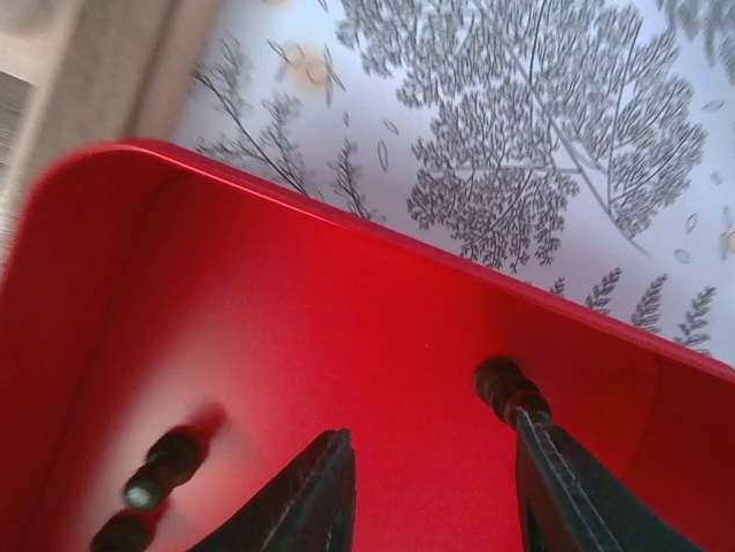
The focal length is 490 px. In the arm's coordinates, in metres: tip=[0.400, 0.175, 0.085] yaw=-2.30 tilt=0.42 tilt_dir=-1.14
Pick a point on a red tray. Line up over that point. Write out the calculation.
Red tray: pixel (209, 304)
Going straight down, the gripper lands at: (412, 369)
Offset right in the image: about -0.065 m
Offset up in the image: about 0.024 m
Image right, in the arm's axes = (cos(yaw), sin(yaw)) = (cos(-2.30), sin(-2.30)) = (-0.666, -0.746)
Image up, in the arm's axes = (-sin(yaw), cos(yaw)) = (0.746, -0.666)
Move = offset right * image right + offset up * image up = -0.065 * (-0.666, -0.746) + 0.024 * (0.746, -0.666) = (0.061, 0.033) m
Target = tip + move = (0.400, 0.175) + (0.061, 0.033) = (0.461, 0.208) m
Length of the move = sqrt(0.061^2 + 0.033^2) = 0.069 m
Lined up before moving (within 0.02 m)? 0.069 >= 0.02, so no
